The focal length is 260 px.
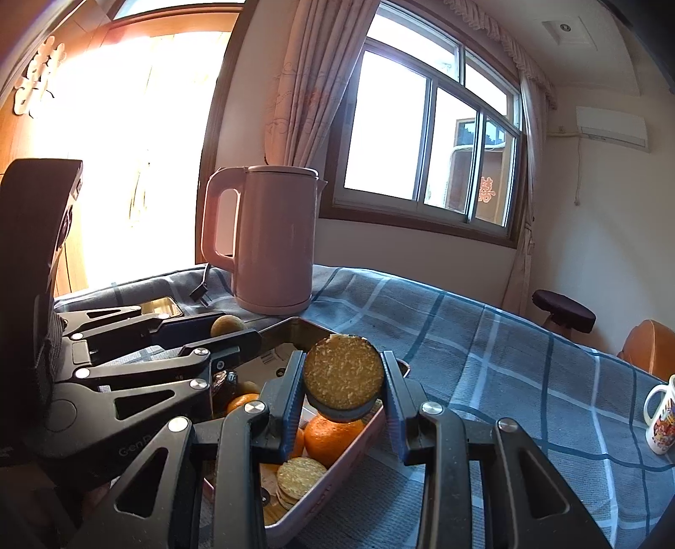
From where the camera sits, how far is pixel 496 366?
301 millimetres

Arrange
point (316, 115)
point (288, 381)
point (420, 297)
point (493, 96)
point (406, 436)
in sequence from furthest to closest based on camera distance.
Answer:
point (493, 96), point (316, 115), point (420, 297), point (288, 381), point (406, 436)

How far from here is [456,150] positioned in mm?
1458

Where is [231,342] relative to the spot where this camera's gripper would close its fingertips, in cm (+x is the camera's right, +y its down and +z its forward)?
(-6.2, -0.8, 0.6)

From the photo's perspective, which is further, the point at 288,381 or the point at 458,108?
the point at 458,108

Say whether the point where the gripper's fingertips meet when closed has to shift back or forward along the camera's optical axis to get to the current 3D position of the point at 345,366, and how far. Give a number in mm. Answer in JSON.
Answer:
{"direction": "back", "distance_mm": 28}

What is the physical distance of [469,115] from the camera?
1.379 meters

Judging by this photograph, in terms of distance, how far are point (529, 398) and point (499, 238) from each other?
194.0 centimetres

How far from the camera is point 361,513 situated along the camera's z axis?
0.129m

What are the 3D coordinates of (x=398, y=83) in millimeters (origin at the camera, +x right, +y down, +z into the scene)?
(338, -1202, 1117)

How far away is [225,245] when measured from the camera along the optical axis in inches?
40.73

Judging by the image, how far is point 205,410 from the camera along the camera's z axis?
83 millimetres

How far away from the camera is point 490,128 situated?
1.505m

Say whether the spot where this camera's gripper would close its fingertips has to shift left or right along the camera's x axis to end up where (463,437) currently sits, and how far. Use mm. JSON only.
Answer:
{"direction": "right", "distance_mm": 35}

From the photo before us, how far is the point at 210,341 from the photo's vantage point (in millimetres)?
124

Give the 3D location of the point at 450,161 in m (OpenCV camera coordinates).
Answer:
(0.739, -0.870, 1.468)

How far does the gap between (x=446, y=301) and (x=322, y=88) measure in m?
0.962

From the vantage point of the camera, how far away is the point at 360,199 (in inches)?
49.71

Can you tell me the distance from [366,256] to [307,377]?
1.262 m

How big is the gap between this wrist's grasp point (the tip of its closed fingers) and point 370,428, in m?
0.071

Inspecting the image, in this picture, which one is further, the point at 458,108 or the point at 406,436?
the point at 458,108

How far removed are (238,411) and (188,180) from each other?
3.865ft

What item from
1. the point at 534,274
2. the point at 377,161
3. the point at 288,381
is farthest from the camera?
the point at 534,274

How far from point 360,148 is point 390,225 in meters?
0.443

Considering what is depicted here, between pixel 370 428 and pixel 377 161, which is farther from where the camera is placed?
pixel 377 161

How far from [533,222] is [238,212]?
2.442m

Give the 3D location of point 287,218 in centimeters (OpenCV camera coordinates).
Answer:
(-7.9, -10.8, 37.4)
